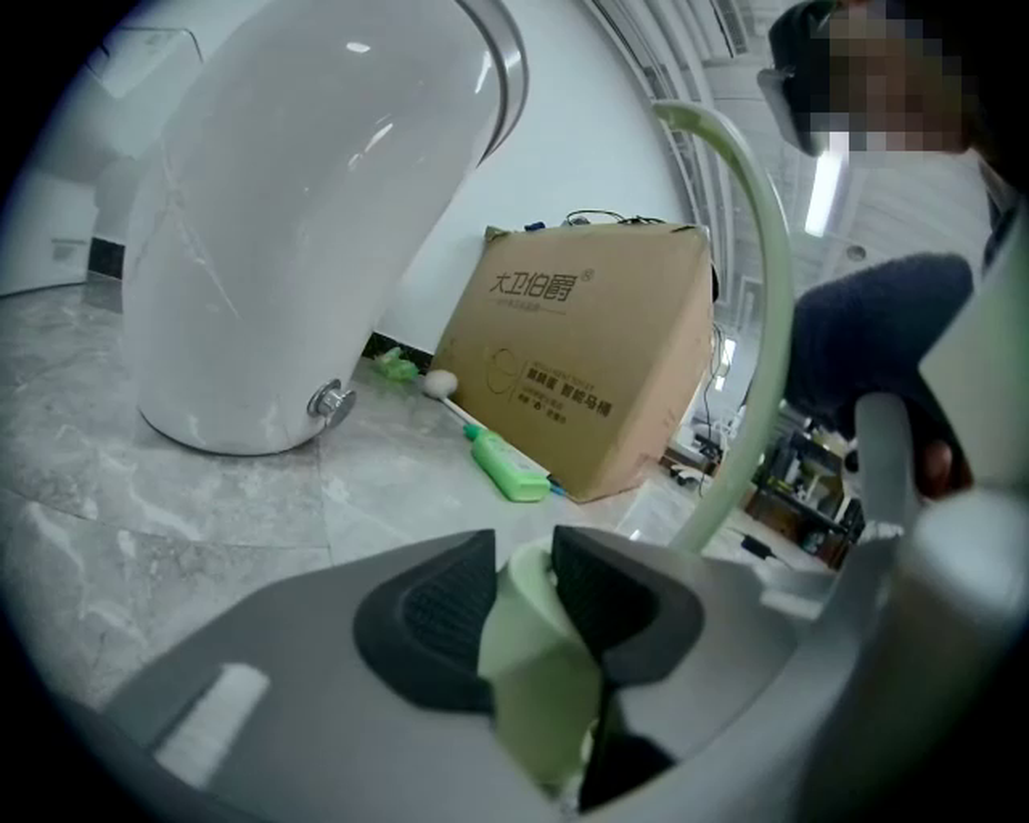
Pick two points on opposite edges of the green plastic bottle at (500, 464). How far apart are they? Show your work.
Real size ~ 15.7 cm
Endpoints: (473, 445), (544, 496)
Size in pixels = sqrt((544 - 473)**2 + (496 - 445)**2) = 87 px
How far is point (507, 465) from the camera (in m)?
0.383
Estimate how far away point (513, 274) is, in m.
0.724
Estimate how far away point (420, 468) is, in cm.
32.5
